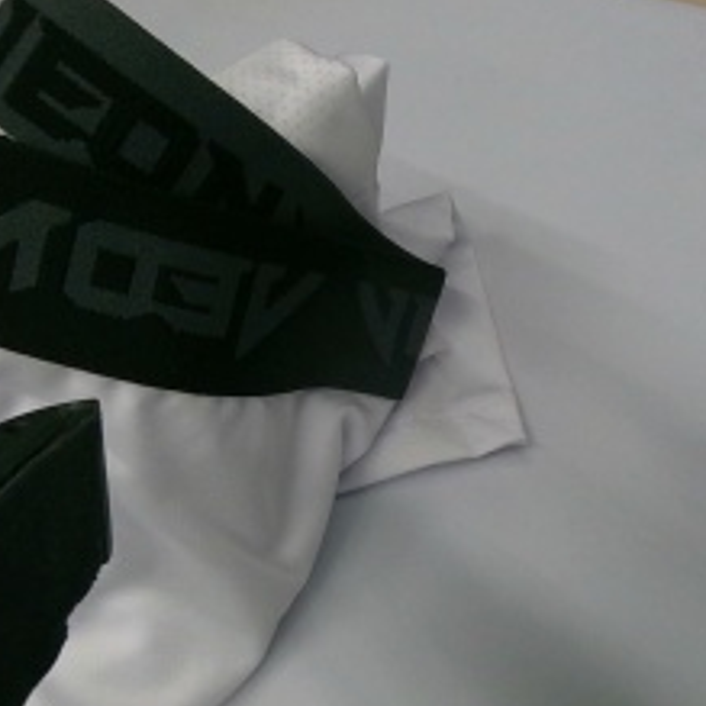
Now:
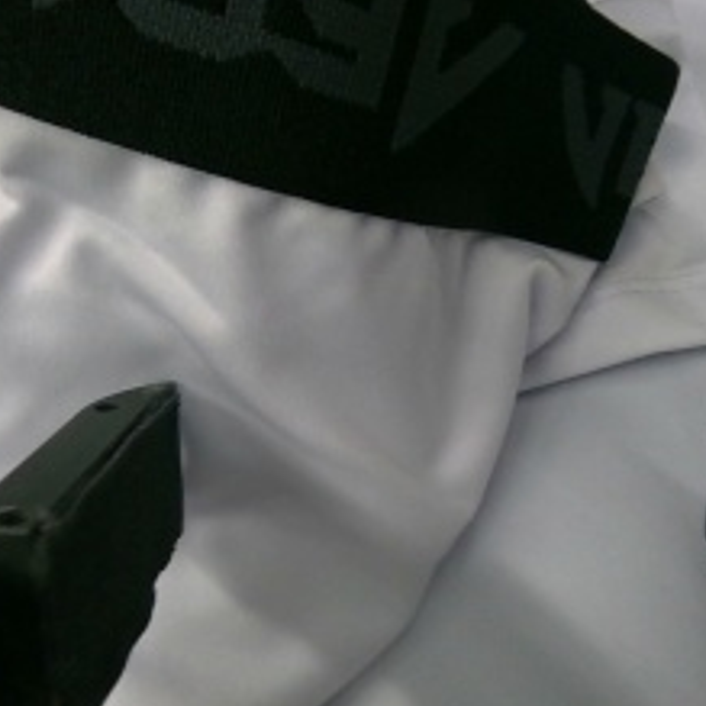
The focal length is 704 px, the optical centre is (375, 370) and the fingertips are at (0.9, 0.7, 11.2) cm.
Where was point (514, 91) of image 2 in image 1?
[321, 307]
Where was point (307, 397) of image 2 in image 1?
[183, 514]
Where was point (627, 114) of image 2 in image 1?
[409, 303]
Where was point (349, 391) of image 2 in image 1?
[212, 508]
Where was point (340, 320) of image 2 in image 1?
[205, 463]
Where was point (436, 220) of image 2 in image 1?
[272, 389]
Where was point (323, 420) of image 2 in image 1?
[195, 528]
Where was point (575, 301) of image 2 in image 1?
[378, 428]
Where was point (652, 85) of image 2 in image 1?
[426, 284]
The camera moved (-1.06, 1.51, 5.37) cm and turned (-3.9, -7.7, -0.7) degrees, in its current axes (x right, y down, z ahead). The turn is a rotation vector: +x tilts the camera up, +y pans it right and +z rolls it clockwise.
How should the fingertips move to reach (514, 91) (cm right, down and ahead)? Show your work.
In image 1: (321, 307)
Lens distortion: small
Without the rotation = (321, 307) rotated by (3.9, 7.7, 0.7) degrees = (417, 258)
Shift in y = 258 - 91 = 167 px
Pixels from centre = 258 - 370 = -112 px
Depth = (focal length × move down - pixels from centre × move ahead) / shift = (704 × 1.51 - (-112) × 5.37) / 167 = (1063.04 - (-601.44)) / 167 = 1664.48 / 167 = 10.0 cm
Right of the camera = (x - centre x) × depth / focal length = (514 - 375) × 10.0 / 704 = 2.0 cm
Down from the camera = (y - centre y) × depth / focal length = (91 - 370) × 10.0 / 704 = -4.0 cm
Offset = (right, down, depth) - fingertips = (2.0, -4.0, 10.0) - (0.9, 0.7, 11.2) = (1.1, -4.7, -1.2) cm
Is that point where the fingertips would close? no
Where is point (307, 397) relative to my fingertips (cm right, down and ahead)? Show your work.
In image 1: (183, 514)
Lens distortion: small
Without the rotation = (183, 514) rotated by (3.9, 7.7, 0.7) degrees = (282, 460)
Shift in y = 460 - 397 = 63 px
Pixels from centre = 460 - 370 = 90 px
Depth = (focal length × move down - pixels from centre × move ahead) / shift = (704 × 1.51 - 90 × 5.37) / 63 = (1063.04 - 483.3) / 63 = 579.74 / 63 = 9.2 cm
Right of the camera = (x - centre x) × depth / focal length = (307 - 375) × 9.2 / 704 = -0.9 cm
Down from the camera = (y - centre y) × depth / focal length = (397 - 370) × 9.2 / 704 = 0.4 cm
Offset = (right, down, depth) - fingertips = (-0.9, 0.4, 9.2) - (0.9, 0.7, 11.2) = (-1.8, -0.3, -2.0) cm
Is that point where the fingertips would close? yes
